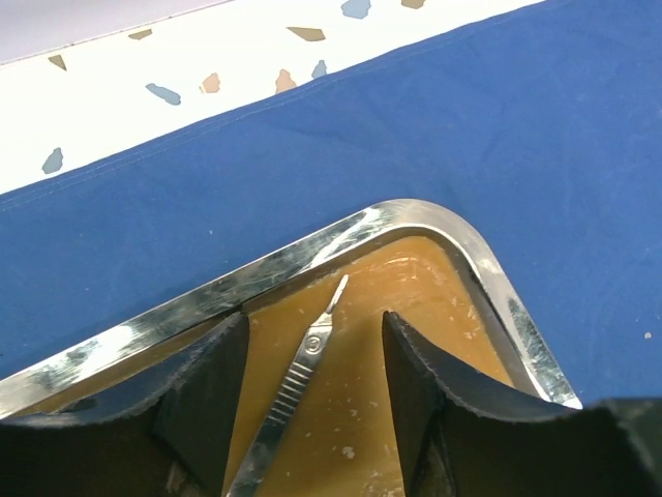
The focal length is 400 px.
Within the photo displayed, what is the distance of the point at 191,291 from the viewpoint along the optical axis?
0.474 ft

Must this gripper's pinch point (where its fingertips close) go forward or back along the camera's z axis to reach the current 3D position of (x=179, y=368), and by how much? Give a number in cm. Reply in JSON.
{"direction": "back", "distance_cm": 5.4}

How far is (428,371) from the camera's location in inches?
3.55

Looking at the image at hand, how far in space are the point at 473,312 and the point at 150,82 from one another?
170 mm

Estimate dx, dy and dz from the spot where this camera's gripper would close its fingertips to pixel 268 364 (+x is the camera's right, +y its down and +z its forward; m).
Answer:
(-0.018, 0.019, 0.005)

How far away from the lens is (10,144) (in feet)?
0.52

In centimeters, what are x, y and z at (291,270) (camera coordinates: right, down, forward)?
(-1.8, 0.7, 15.3)

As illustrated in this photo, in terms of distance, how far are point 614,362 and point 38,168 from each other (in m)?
0.26

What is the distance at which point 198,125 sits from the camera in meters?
0.17

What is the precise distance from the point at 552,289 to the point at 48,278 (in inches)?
8.16

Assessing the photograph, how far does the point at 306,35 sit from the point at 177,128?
0.07m

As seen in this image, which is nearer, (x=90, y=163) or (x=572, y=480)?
(x=572, y=480)

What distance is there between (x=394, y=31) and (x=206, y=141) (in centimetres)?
10.7

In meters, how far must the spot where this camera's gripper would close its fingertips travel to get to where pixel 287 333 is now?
0.02

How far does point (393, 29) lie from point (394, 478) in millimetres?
201

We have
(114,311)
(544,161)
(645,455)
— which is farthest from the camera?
(544,161)

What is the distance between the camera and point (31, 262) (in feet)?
0.48

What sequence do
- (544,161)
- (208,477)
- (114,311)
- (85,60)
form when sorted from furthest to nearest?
(544,161), (85,60), (114,311), (208,477)

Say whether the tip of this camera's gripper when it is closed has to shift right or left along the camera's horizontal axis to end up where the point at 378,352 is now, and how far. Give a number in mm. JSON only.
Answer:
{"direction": "right", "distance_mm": 24}

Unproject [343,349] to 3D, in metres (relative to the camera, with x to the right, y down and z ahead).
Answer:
(0.002, 0.039, 0.159)

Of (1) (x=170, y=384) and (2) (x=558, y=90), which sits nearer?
(1) (x=170, y=384)

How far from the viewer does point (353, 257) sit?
0.16 metres

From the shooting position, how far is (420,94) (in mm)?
189

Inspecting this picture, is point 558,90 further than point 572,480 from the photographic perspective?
Yes

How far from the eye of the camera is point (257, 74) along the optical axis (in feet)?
0.59

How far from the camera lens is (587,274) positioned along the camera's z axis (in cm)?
18.6

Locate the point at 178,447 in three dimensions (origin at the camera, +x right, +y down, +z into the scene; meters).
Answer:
(-0.032, 0.040, 0.081)
